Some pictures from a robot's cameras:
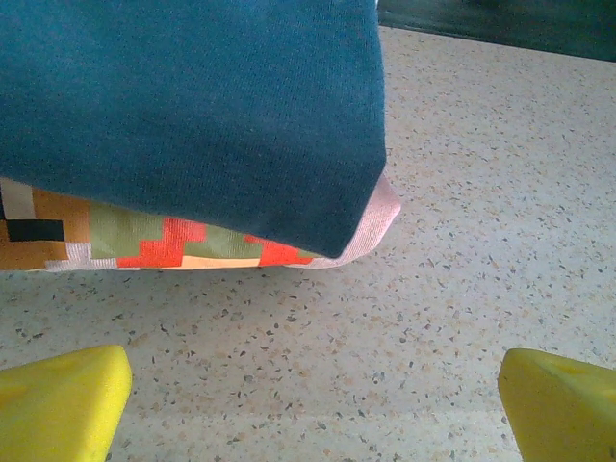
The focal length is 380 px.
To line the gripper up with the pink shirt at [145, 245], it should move 5.4 cm left and 1.4 cm up.
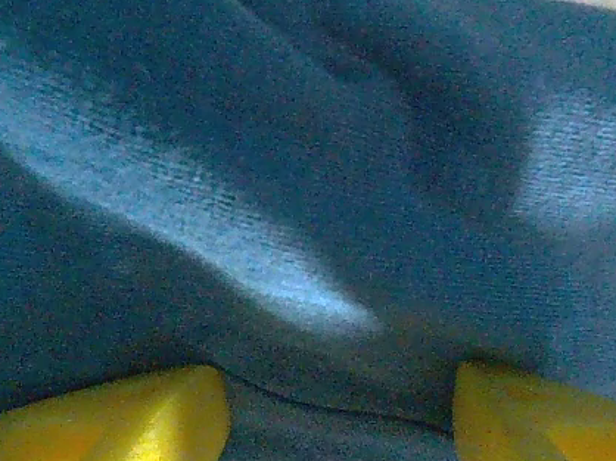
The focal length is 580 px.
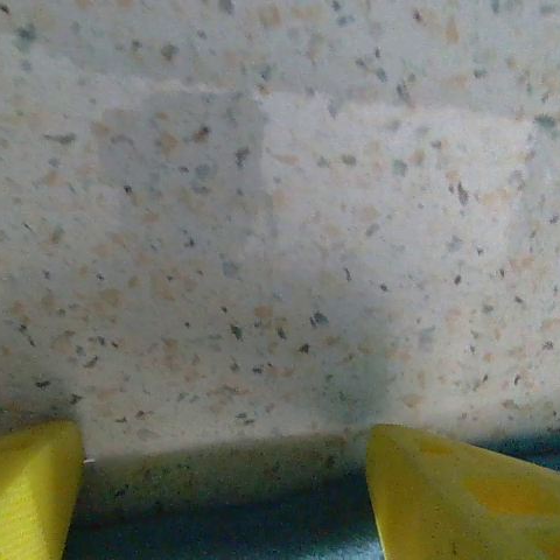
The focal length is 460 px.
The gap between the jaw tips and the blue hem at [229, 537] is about 2.0 cm.
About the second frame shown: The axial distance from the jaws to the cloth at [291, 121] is 0.7 cm.
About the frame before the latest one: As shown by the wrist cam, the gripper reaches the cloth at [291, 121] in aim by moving up.
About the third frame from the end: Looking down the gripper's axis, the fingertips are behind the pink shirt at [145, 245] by 3.6 cm.
